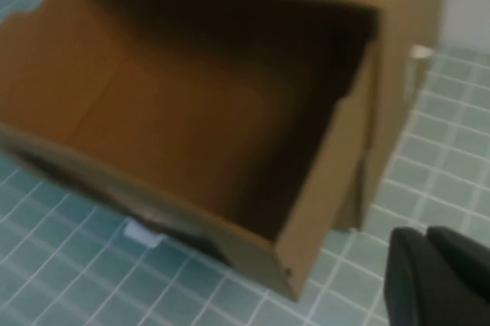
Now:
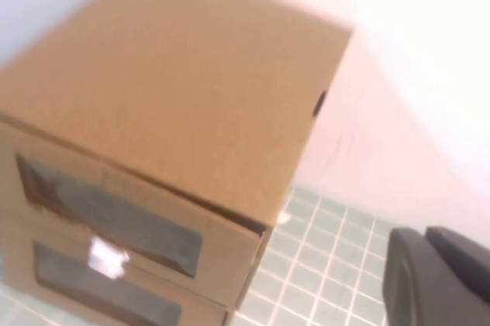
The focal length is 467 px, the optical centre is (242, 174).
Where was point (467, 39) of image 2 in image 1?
out of view
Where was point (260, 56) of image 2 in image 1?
out of view
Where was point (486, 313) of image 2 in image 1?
on the gripper
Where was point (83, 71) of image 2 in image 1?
out of view
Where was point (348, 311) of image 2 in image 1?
out of view
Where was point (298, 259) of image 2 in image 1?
[460, 124]
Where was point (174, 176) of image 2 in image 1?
out of view
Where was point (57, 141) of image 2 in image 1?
out of view
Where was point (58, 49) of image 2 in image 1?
out of view
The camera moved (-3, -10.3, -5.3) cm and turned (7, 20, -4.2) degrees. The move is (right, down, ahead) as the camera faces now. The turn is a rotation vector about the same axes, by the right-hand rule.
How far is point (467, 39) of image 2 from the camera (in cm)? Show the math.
In image 1: out of view, so can't triangulate
Depth by eye ≈ 56.6 cm
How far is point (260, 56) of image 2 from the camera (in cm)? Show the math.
In image 1: out of view, so can't triangulate
Depth by eye ≈ 53.5 cm
